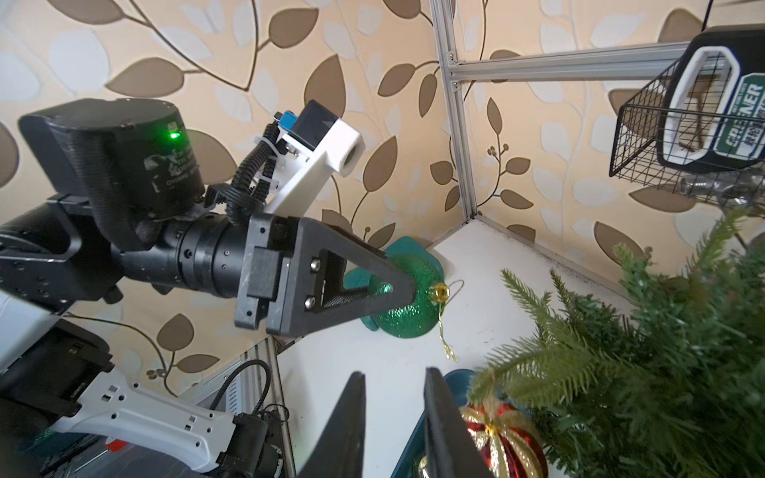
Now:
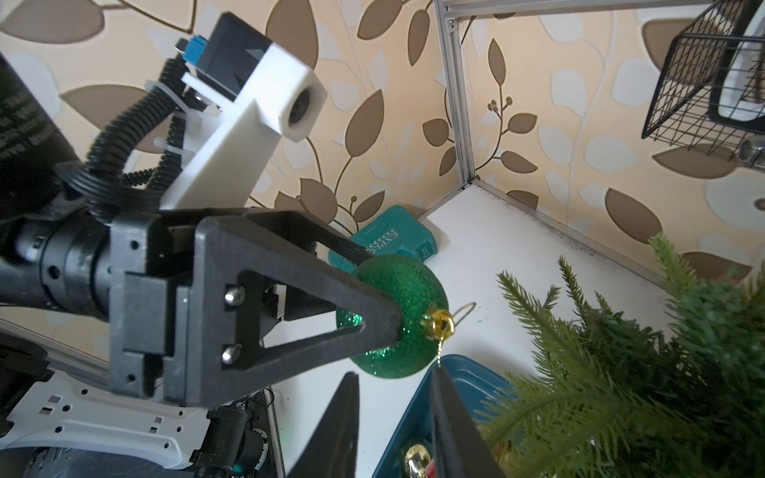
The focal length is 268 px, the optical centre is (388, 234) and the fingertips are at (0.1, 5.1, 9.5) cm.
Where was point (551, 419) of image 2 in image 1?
[541, 364]
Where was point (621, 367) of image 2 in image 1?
[594, 336]
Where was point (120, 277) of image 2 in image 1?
[251, 249]
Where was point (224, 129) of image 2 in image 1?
[306, 168]
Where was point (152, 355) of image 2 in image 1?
[264, 299]
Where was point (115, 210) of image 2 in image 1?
[245, 212]
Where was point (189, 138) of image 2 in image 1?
[276, 172]
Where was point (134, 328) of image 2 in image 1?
[256, 281]
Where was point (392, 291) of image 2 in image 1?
[409, 271]
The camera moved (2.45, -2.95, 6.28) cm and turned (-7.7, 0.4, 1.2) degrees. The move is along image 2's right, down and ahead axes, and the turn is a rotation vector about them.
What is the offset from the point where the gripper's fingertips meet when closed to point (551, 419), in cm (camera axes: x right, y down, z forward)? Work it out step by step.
In image 1: (541, 364)
Lens distortion: small
Corrected for the turn = (541, 364) rotated by (7.7, -0.4, -1.2) degrees = (533, 319)
Shift in y = 319 − 419 = -100 px
Pixels from centre = 319 − 234 = 85 px
Depth = (focal length × move down − pixels from centre × move ahead) / shift = (268 × (-2.95) − 85 × 6.28) / (-100) = (-790.6 − 533.8) / (-100) = -1324.4 / (-100) = 13.2 cm
Right of the camera ≈ 8.0 cm
Down from the camera ≈ 8.5 cm
From the fingertips = (right, down, depth) − fingertips = (8.0, 8.5, 13.2) − (0.1, 5.1, 9.5) = (7.9, 3.4, 3.7) cm
Is that point where the fingertips would close? no
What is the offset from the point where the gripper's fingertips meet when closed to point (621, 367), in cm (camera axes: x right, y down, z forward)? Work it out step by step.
In image 1: (594, 336)
Lens distortion: small
Corrected for the turn = (594, 336) rotated by (7.7, -0.4, -1.2) degrees = (585, 292)
Shift in y = 292 − 367 = -75 px
Pixels from centre = 292 − 234 = 58 px
Depth = (focal length × move down − pixels from centre × move ahead) / shift = (268 × (-2.95) − 58 × 6.28) / (-75) = (-790.6 − 364.24) / (-75) = -1154.84 / (-75) = 15.4 cm
Right of the camera ≈ 13.4 cm
Down from the camera ≈ 7.2 cm
From the fingertips = (right, down, depth) − fingertips = (13.4, 7.2, 15.4) − (0.1, 5.1, 9.5) = (13.3, 2.1, 5.9) cm
Is that point where the fingertips would close? no
